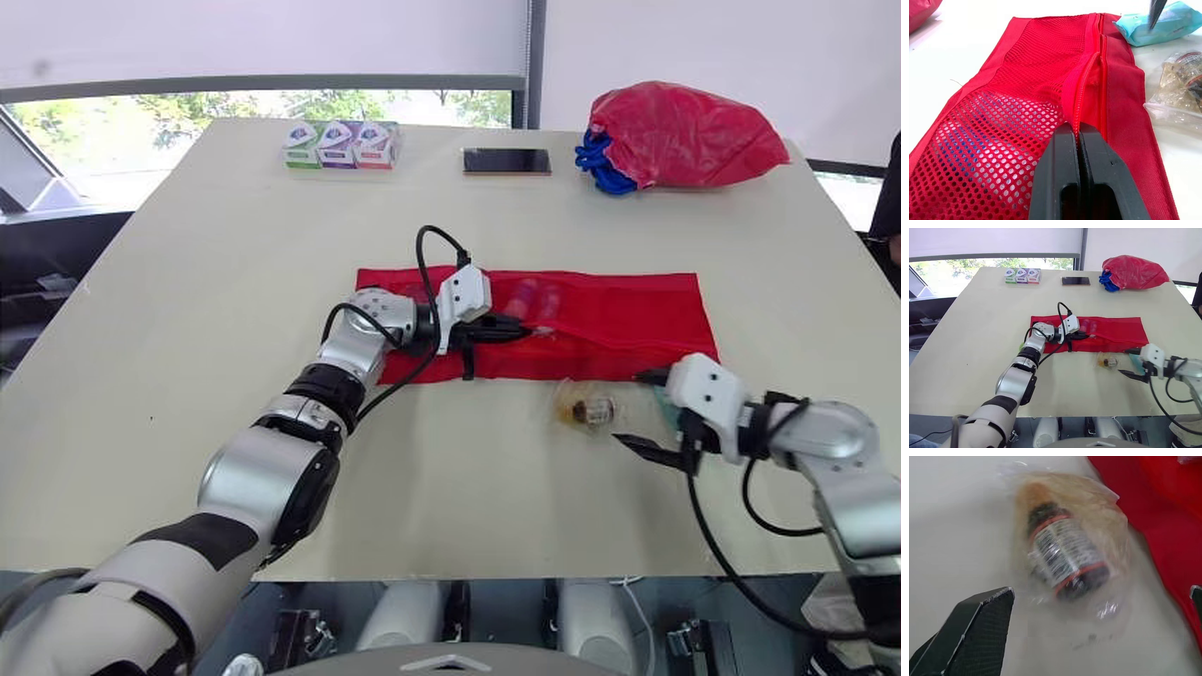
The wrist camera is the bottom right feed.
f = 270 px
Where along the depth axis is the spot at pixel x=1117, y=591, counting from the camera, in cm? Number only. 13.4
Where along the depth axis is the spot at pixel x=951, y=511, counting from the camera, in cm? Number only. 14.8
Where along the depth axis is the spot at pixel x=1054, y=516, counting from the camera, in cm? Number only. 12.9
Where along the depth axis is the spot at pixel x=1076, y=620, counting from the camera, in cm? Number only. 12.6
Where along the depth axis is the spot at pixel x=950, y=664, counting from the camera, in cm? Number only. 5.8
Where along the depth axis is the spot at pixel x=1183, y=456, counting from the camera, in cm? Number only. 16.8
